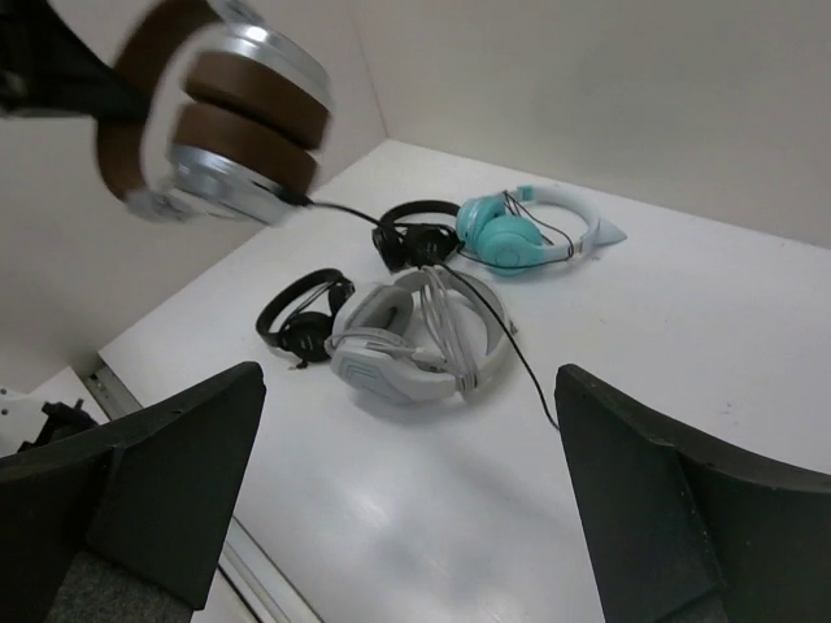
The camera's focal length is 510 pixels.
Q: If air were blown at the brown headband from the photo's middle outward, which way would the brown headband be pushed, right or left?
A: left
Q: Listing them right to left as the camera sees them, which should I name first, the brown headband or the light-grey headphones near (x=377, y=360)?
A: the light-grey headphones
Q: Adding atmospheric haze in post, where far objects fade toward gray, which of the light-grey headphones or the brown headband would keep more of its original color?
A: the brown headband
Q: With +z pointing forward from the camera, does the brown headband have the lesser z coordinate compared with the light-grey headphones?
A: yes
